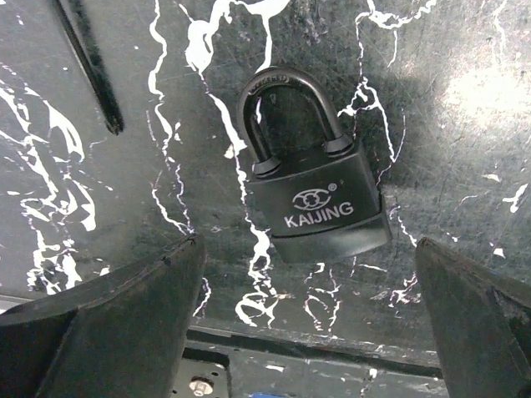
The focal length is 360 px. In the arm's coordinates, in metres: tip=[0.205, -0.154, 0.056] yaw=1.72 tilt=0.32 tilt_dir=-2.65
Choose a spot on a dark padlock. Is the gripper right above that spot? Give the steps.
Dark padlock: at (314, 184)
Going straight down, the gripper lands at: (312, 224)
Offset right in the picture ≈ 0.001 m
Offset up in the picture ≈ 0.020 m
Picture right, in the arm's axes = (cos(yaw), sin(yaw)) = (cos(1.72), sin(1.72)) = (-0.149, 0.989)
Picture up, in the arm's axes = (-sin(yaw), cos(yaw)) = (-0.989, -0.149)
Move = offset right × picture right + offset up × picture up = 0.001 × (-0.149, 0.989) + 0.020 × (-0.989, -0.149) = (-0.020, -0.002) m
Target = tip + move = (0.205, -0.154) + (-0.020, -0.002) = (0.185, -0.156) m
Distance to move = √((-0.020)² + (-0.002)²) = 0.02010 m
Lined up (within 0.02 m)? 0.02010 ≥ 0.02, so no
